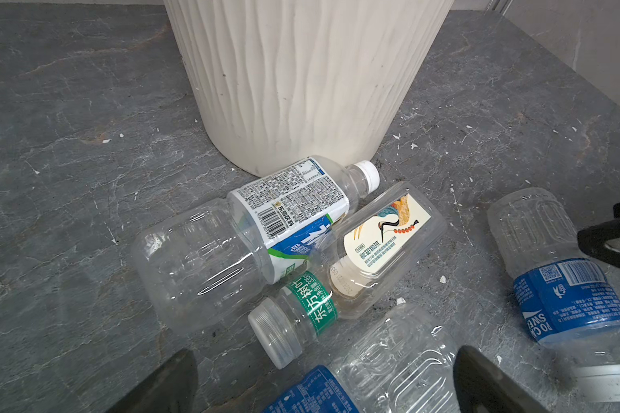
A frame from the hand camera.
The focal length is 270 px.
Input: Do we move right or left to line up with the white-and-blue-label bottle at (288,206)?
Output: left
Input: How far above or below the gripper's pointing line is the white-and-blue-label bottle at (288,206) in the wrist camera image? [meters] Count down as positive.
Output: -0.006
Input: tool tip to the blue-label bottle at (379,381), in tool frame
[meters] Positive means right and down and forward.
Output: +0.031, +0.058, +0.034
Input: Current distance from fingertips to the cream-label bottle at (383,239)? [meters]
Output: 0.116
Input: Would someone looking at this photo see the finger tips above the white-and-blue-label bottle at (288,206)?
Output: no
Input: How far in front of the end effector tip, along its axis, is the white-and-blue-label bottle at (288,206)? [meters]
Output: 0.112
